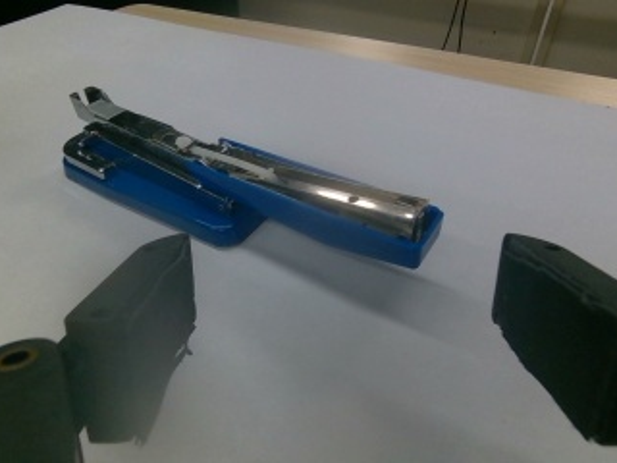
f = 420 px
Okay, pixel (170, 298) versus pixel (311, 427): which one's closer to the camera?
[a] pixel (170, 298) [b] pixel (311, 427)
a
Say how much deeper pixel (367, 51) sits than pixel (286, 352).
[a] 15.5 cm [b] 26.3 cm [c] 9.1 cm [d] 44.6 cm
b
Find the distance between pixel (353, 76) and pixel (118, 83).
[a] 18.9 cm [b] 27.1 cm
a
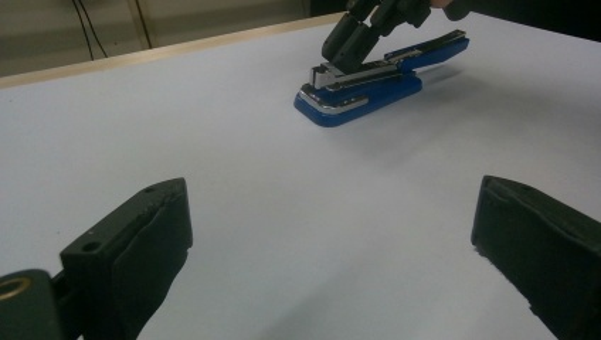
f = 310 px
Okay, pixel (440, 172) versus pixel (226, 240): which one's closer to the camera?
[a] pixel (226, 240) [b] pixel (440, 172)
a
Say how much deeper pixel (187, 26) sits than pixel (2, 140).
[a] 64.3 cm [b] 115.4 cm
b
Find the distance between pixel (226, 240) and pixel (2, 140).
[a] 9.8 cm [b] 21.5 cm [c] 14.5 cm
b
